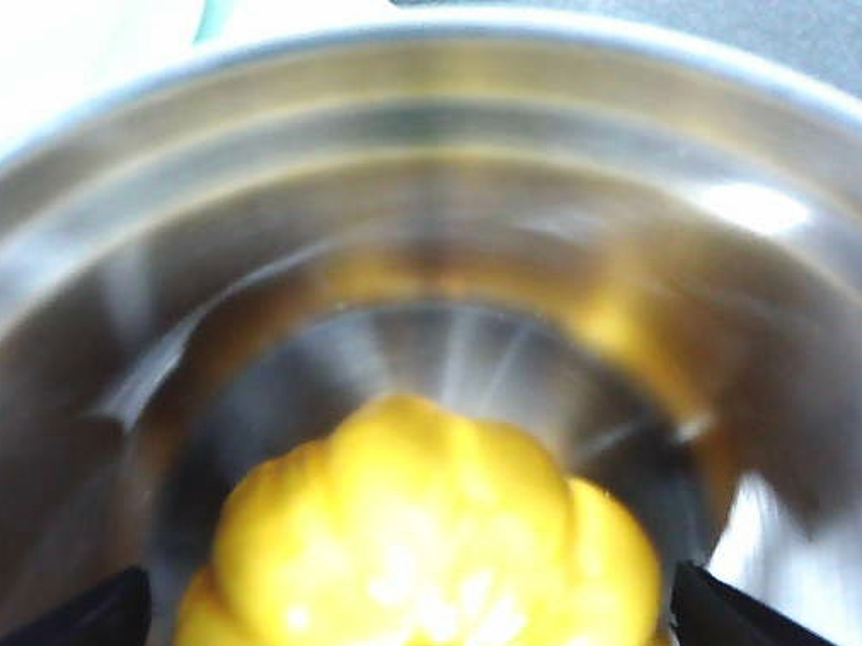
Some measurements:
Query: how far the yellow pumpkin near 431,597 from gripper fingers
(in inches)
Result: Looks like 1.0 in.
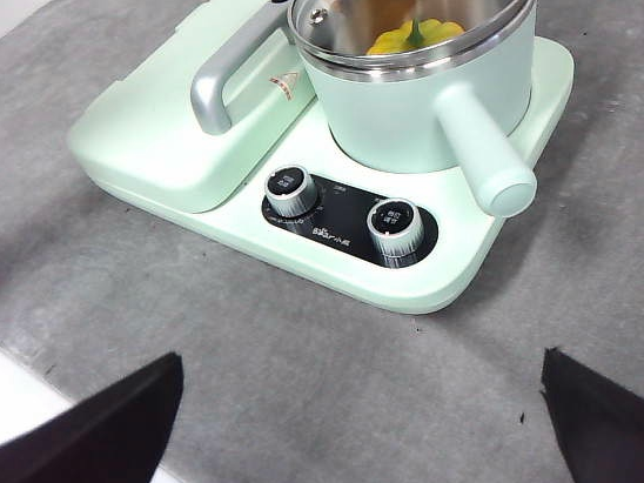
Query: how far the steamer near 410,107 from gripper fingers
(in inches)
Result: Looks like 8.9 in.
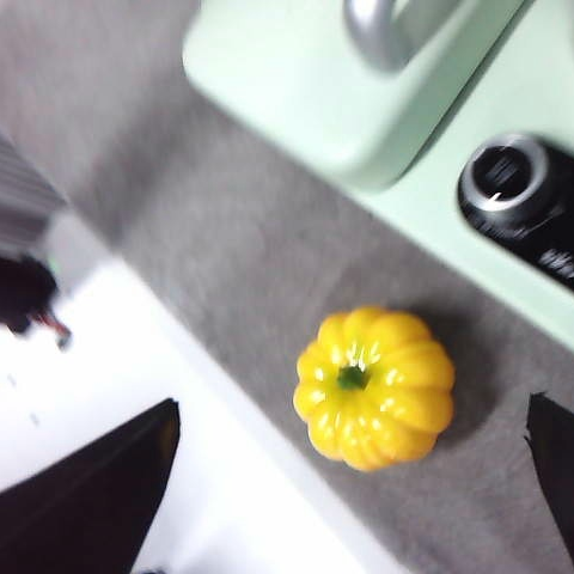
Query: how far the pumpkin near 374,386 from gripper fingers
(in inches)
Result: Looks like 5.2 in.
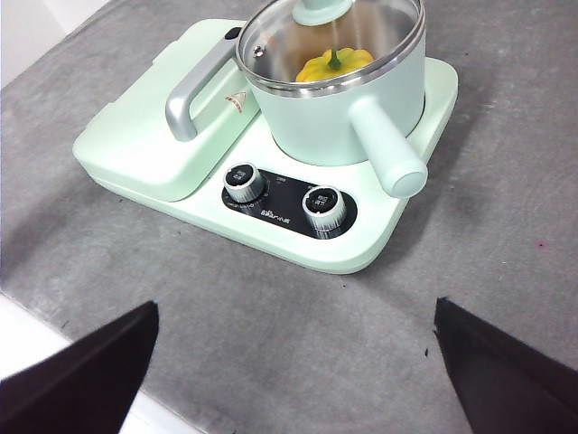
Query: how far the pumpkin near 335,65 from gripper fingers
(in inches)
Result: Looks like 11.6 in.
